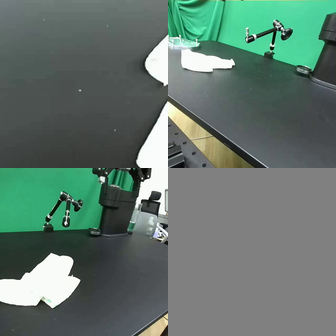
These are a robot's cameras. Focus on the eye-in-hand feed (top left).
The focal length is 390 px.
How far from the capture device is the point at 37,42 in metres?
0.422

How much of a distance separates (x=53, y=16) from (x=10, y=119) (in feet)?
0.405

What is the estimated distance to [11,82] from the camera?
1.396 ft

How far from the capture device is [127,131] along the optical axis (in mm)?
446

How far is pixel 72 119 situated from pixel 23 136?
0.194 ft

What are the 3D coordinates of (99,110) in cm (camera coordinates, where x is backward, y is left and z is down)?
(-43.9, -1.6, 3.0)

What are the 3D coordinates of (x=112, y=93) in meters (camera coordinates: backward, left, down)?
(-0.438, -0.031, 0.011)

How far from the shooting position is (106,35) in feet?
1.403

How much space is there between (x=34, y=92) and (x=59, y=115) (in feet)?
0.125

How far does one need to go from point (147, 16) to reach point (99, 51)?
6.2 centimetres

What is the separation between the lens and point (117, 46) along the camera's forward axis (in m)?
0.431

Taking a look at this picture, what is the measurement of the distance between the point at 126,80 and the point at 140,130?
61mm

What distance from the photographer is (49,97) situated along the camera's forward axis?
432 millimetres

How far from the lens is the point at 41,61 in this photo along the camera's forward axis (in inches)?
16.75

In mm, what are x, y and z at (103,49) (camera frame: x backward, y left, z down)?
(-429, -20, -37)

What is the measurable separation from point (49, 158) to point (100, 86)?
10.0 cm

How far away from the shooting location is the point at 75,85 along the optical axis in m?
0.432

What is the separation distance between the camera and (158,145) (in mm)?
451
